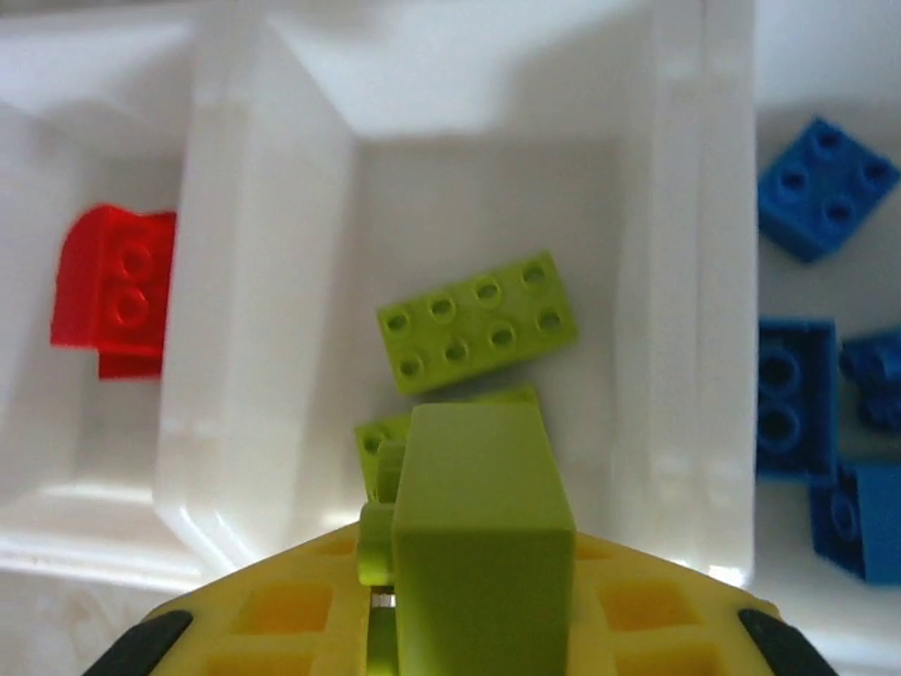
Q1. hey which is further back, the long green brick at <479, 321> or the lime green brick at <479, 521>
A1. The long green brick.

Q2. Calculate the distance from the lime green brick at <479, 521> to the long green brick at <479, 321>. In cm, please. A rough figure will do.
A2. 13 centimetres.

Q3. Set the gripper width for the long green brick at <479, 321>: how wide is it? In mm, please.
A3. 32 millimetres.

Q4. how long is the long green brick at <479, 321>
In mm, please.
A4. 64 millimetres.

